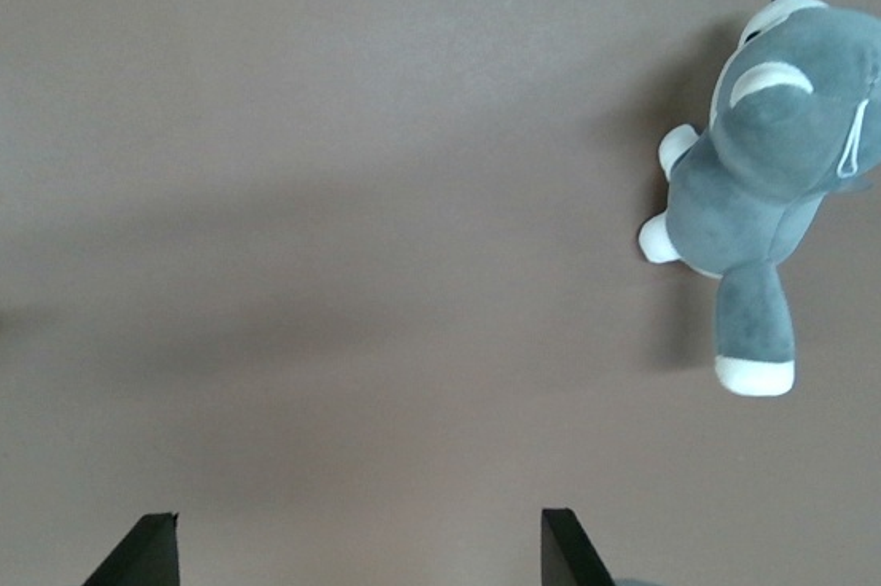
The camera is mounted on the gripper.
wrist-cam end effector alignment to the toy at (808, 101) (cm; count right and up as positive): (25, 15)
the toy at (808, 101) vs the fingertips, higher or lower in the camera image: higher
